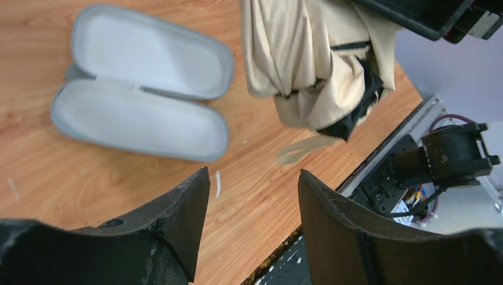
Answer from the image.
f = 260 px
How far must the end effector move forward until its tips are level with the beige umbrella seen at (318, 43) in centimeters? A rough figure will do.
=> That'd be 3 centimeters.
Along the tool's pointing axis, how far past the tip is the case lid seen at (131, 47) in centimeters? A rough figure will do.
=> About 20 centimeters along the axis.
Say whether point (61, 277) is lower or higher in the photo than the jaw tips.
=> Point (61, 277) is lower in the photo.
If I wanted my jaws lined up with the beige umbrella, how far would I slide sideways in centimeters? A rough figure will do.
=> About 3 centimeters right.
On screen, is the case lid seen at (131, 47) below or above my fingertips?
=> The case lid seen at (131, 47) appears above the fingertips in the picture.
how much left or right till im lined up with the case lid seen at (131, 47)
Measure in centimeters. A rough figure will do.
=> That's 15 centimeters left.
